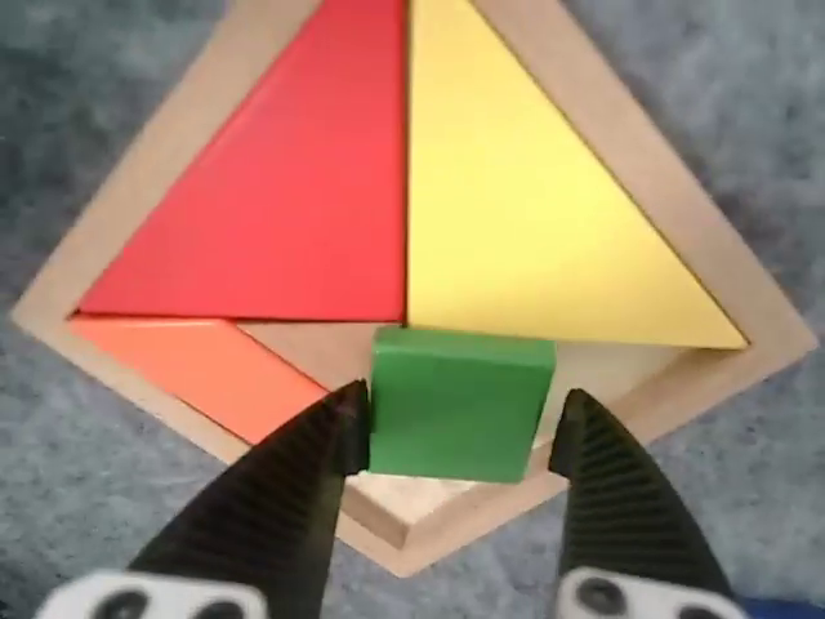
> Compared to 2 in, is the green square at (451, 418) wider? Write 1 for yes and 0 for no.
0
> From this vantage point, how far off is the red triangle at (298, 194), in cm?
It's 11.0 cm away.
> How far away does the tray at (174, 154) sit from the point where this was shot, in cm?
10.9 cm.
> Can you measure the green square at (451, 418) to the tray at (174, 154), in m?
Approximately 0.076 m.
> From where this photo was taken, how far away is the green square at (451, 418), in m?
Its depth is about 0.126 m.
